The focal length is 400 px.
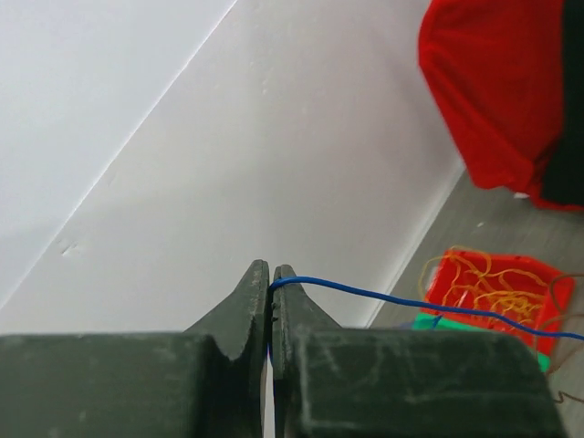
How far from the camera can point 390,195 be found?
32.68 inches

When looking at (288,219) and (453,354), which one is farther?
(288,219)

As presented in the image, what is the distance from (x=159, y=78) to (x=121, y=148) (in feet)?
0.397

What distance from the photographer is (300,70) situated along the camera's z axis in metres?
0.697

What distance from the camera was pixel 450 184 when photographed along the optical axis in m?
0.884

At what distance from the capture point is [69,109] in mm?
541

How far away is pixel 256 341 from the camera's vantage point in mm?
78

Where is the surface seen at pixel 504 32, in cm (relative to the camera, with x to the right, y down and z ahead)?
(28.7, -25.3, 54.4)

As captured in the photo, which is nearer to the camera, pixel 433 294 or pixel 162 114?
pixel 162 114

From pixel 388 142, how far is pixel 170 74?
442mm

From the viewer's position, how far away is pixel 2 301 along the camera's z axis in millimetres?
533

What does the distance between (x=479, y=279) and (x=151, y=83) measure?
0.600m

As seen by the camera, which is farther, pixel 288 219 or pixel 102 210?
pixel 288 219

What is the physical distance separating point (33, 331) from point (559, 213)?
85.2 cm

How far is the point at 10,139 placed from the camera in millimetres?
513

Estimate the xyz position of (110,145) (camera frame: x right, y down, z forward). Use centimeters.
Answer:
(-26.8, -10.9, 57.2)

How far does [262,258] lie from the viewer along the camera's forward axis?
2.339 feet
